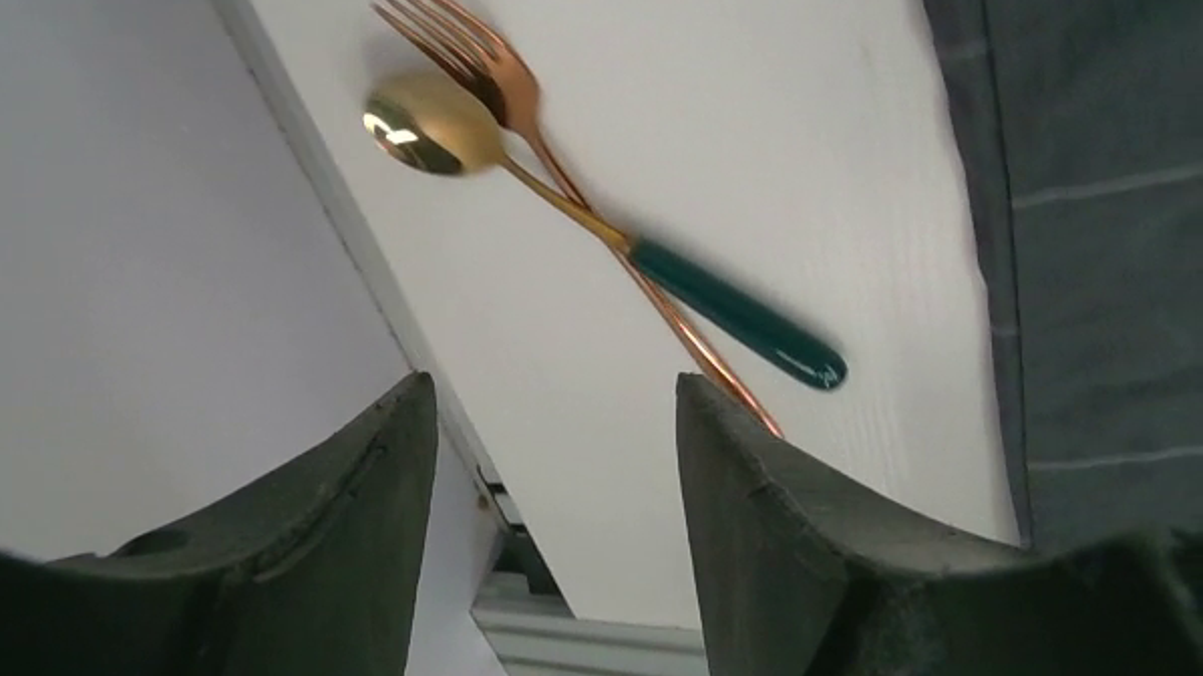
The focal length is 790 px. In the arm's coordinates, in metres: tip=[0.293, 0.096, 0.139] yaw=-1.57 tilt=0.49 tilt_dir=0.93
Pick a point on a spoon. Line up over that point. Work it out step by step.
Spoon: pixel (423, 117)
Going straight down, the gripper lands at: (716, 148)
Gap right in the picture ≈ -0.092 m
Gap up in the picture ≈ 0.005 m
Picture right, in the arm's axes = (cos(yaw), sin(yaw)) = (cos(-1.57), sin(-1.57)) = (0.001, -1.000)
Picture up, in the arm's axes = (-sin(yaw), cos(yaw)) = (1.000, 0.001)
Move = gap right · picture right + gap up · picture up = -0.092 · (0.001, -1.000) + 0.005 · (1.000, 0.001) = (0.005, 0.092) m
Goal = tip + move = (0.293, 0.096) + (0.005, 0.092) = (0.298, 0.188) m
Distance to move = √(0.005² + 0.092²) = 0.092 m
Already lined up (within 0.02 m)? 0.092 ≥ 0.02, so no
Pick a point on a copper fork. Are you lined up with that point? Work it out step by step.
Copper fork: pixel (431, 21)
Going straight down, the gripper lands at: (716, 148)
Gap right in the picture ≈ -0.097 m
Gap up in the picture ≈ 0.031 m
Picture right, in the arm's axes = (cos(yaw), sin(yaw)) = (cos(-1.57), sin(-1.57)) = (0.001, -1.000)
Picture up, in the arm's axes = (-sin(yaw), cos(yaw)) = (1.000, 0.001)
Move = gap right · picture right + gap up · picture up = -0.097 · (0.001, -1.000) + 0.031 · (1.000, 0.001) = (0.031, 0.097) m
Goal = tip + move = (0.293, 0.096) + (0.031, 0.097) = (0.324, 0.193) m
Distance to move = √(0.031² + 0.097²) = 0.102 m
Lined up (within 0.02 m)? 0.102 ≥ 0.02, so no
